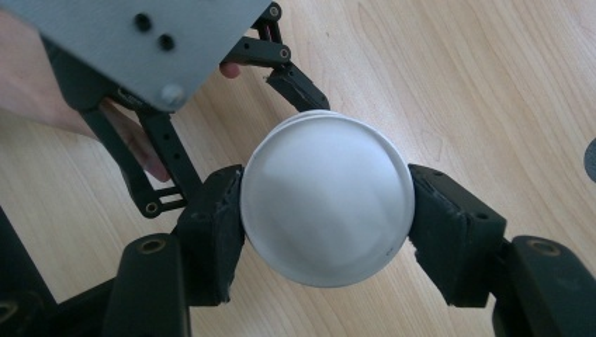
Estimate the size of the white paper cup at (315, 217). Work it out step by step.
True size ≈ 5.0 cm
Opposite edges: (279, 272), (374, 129)
Size in pixels = √((374 - 279)² + (272 - 129)²) = 172 px
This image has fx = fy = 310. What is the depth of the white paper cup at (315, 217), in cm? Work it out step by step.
Depth = focal length × true size / size in pixels = 310 × 5.0 / 172 = 9.0 cm
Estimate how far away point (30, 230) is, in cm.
29.5
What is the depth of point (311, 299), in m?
0.28
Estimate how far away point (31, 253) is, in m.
0.30
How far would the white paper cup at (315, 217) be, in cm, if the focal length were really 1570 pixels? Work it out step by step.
Depth = focal length × true size / size in pixels = 1570 × 5.0 / 172 = 45.6 cm
